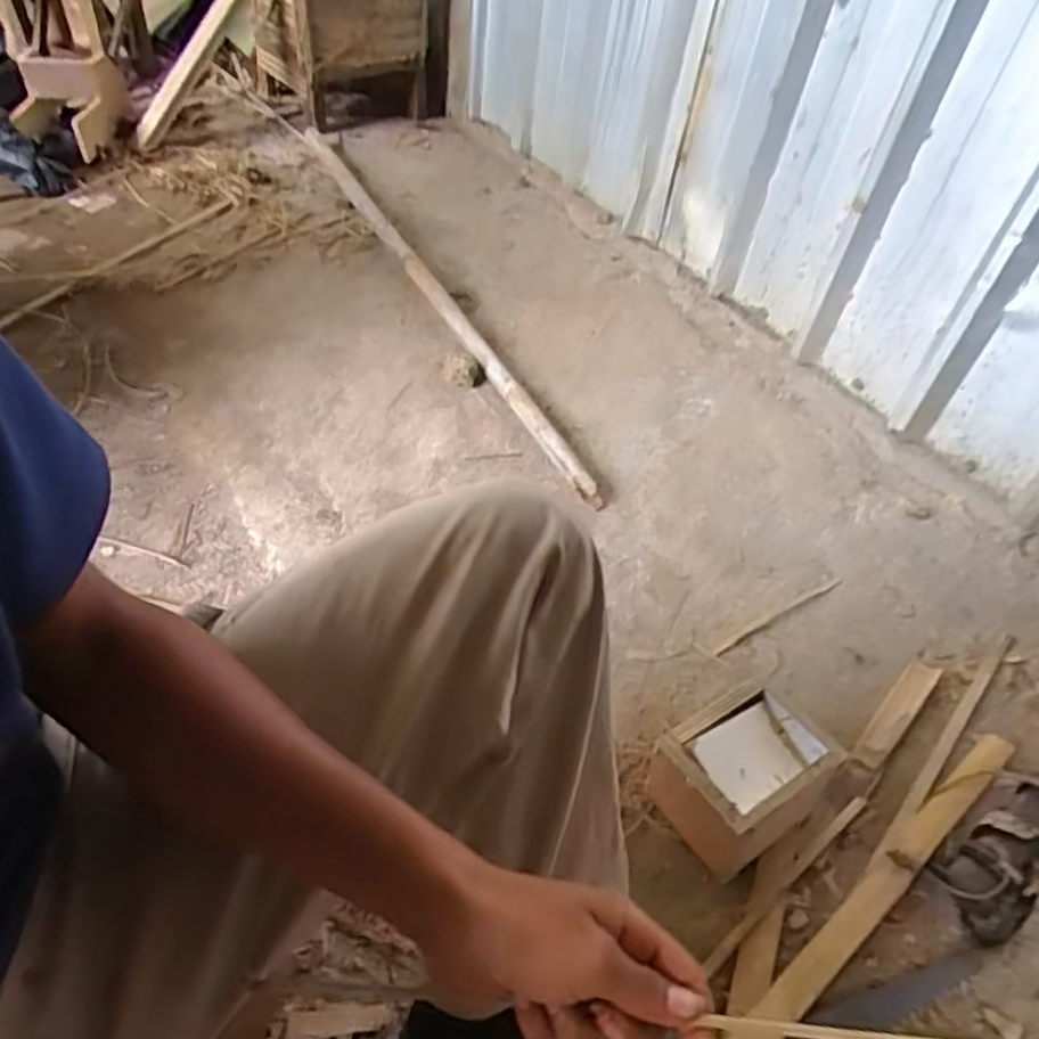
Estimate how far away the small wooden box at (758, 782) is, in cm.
80.1
